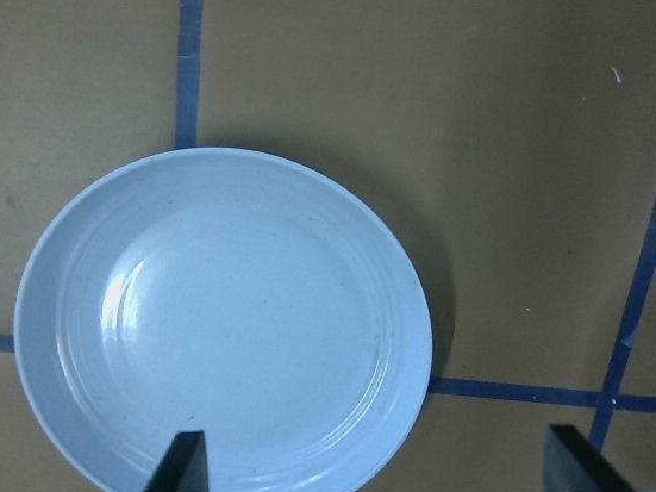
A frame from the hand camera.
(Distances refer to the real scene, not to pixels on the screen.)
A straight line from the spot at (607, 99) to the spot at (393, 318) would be 146 millimetres long.
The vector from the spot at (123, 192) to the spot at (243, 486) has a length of 171 millimetres.
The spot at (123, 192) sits 254 millimetres from the camera.
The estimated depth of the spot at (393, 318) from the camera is 277 millimetres.
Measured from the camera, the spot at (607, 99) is 259 millimetres away.
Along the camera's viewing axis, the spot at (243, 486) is 305 millimetres out.
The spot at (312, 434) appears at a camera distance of 304 millimetres.
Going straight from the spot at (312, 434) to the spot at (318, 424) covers 7 millimetres.
